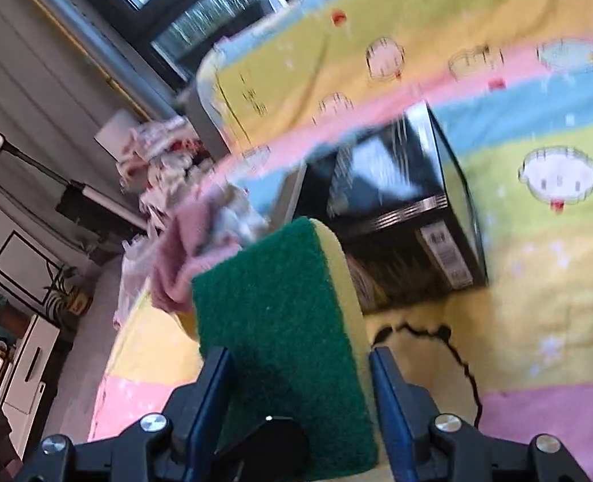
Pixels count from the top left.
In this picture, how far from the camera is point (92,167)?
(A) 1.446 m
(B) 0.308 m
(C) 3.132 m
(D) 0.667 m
A
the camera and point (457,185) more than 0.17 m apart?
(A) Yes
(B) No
A
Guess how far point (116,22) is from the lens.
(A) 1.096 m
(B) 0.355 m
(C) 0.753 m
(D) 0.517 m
A
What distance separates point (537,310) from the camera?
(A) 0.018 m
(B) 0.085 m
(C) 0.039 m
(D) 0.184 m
D
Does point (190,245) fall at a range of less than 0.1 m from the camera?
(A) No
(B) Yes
A
